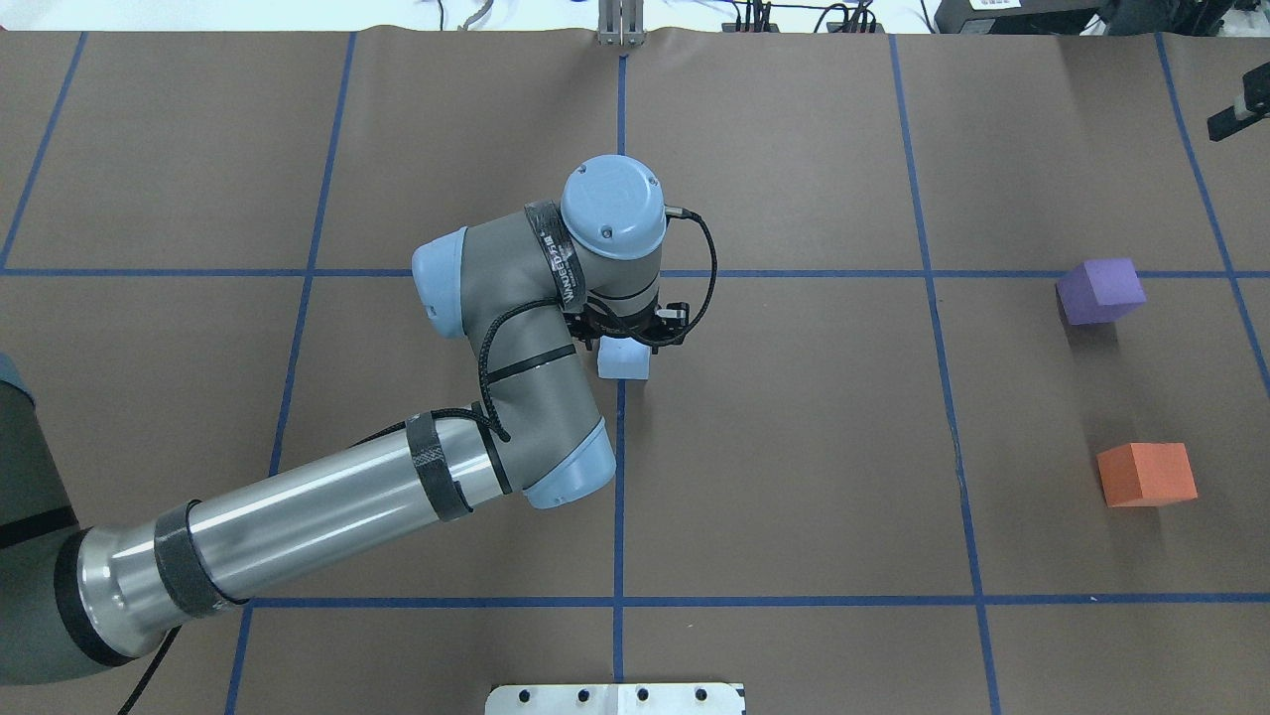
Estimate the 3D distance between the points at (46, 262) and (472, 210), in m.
0.547
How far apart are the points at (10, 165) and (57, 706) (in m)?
0.703
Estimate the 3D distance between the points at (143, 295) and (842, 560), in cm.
91.5
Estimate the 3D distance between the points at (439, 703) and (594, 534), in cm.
23.3
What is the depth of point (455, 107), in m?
0.987
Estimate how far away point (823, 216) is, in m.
0.932
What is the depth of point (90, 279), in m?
0.887
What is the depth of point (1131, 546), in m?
0.786
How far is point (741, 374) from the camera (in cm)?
85.1
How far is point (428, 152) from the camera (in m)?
0.963
